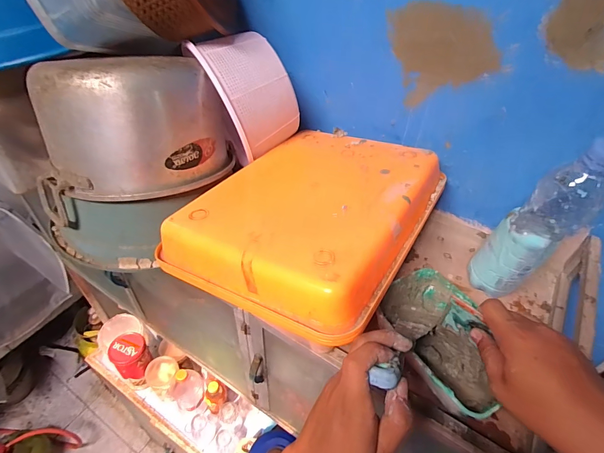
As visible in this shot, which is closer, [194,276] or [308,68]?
[194,276]

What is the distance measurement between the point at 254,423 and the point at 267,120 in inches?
36.14

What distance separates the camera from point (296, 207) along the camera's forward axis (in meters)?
0.411

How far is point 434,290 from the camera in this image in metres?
0.465

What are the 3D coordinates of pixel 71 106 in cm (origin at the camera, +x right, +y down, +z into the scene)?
(-25.9, -13.5, 40.0)

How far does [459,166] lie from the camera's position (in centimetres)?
52.7

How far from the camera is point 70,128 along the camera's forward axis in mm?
419

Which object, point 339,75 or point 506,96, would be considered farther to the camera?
point 339,75

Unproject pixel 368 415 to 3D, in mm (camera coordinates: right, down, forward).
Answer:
(53, 150, 276)

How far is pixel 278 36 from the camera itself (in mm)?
566

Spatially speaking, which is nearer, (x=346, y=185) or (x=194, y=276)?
(x=194, y=276)

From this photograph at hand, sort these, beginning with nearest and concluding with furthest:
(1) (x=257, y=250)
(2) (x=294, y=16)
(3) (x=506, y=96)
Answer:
(1) (x=257, y=250), (3) (x=506, y=96), (2) (x=294, y=16)

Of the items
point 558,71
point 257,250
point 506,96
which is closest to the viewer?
point 257,250

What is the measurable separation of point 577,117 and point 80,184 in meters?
0.601

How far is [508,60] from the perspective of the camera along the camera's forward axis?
417 mm

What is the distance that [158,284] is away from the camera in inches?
24.68

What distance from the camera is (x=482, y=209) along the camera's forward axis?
0.540 m

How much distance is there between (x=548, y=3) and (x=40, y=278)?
1.942m

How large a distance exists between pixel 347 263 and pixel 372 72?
330mm

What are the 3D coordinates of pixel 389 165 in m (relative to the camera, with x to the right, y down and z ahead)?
(0.120, -0.083, 0.480)

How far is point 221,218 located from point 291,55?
32.5 centimetres

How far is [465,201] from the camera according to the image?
0.550m

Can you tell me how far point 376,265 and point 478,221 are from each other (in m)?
0.285
